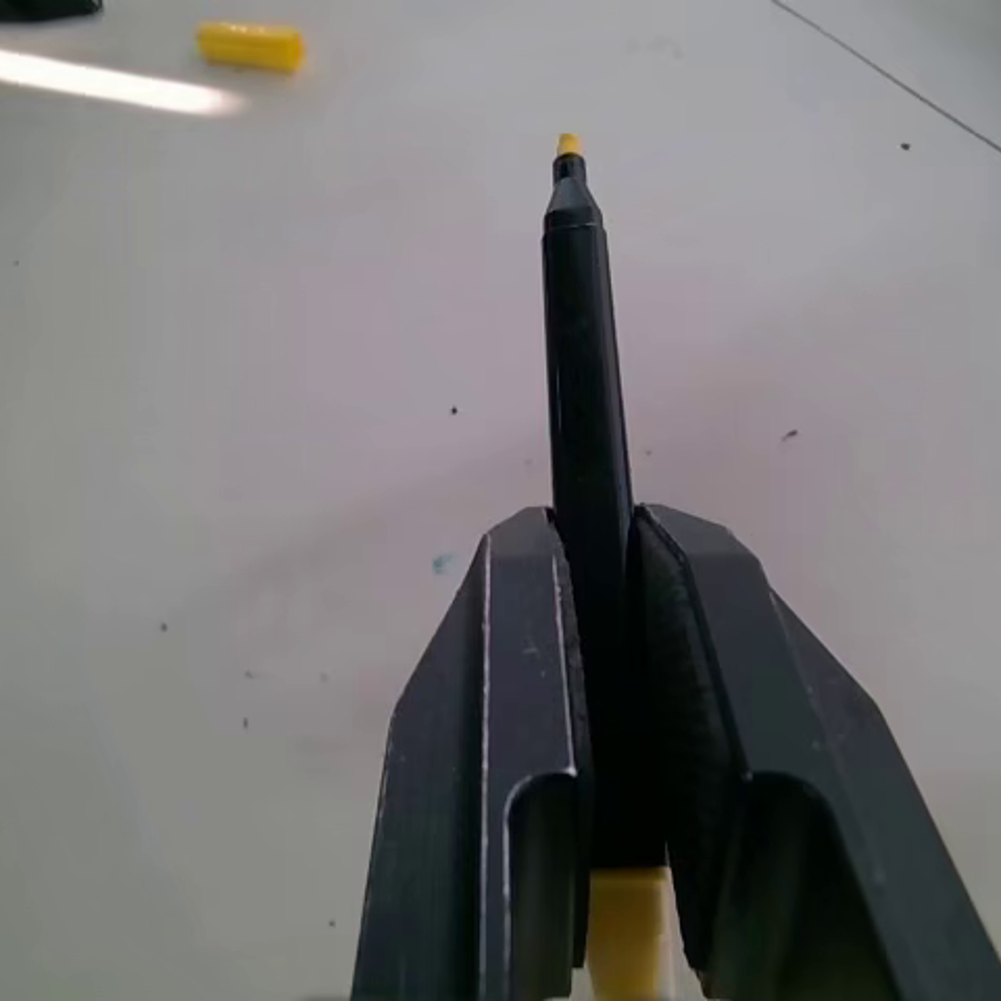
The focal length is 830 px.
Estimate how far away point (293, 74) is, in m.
0.28
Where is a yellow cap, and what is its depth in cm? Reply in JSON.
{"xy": [270, 46], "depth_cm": 27.9}
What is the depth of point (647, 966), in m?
0.08
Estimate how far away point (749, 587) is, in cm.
7.3
